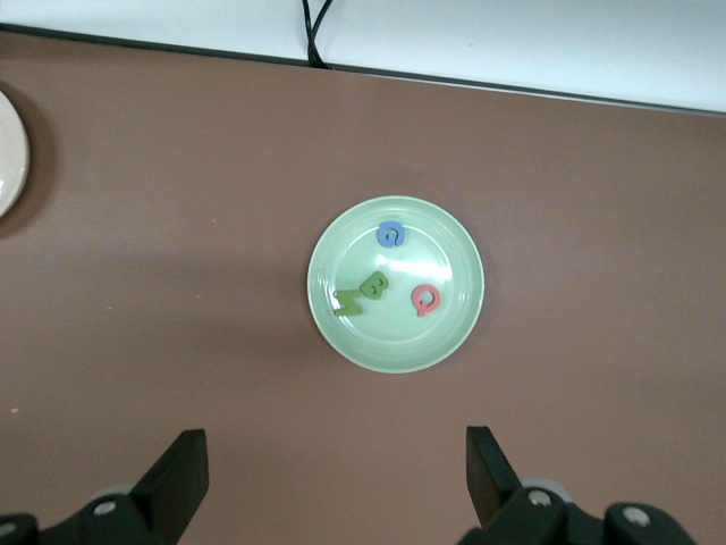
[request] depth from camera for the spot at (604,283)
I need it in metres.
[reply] 0.509m
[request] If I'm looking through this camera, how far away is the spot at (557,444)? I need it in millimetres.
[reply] 513mm
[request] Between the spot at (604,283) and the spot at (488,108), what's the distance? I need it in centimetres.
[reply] 24.4cm
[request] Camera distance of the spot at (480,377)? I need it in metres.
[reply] 0.515m
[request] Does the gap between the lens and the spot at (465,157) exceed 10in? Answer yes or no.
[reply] Yes
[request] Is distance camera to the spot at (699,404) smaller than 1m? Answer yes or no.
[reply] Yes
